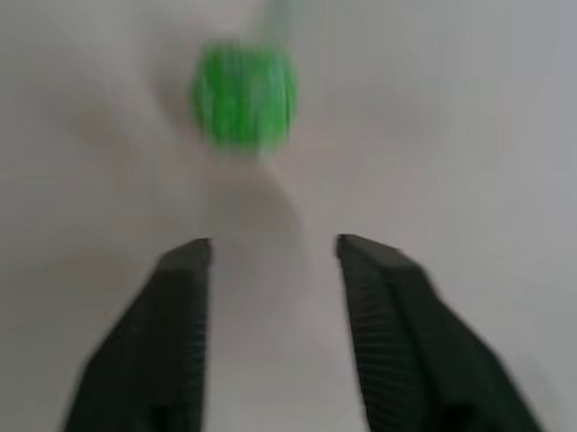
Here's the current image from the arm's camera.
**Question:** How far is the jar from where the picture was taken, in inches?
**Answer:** can't see any jar

**Question:** At which pixel can you see a green lollipop, and how far away, in inches?
**Answer:** (243, 90), 4.0 inches

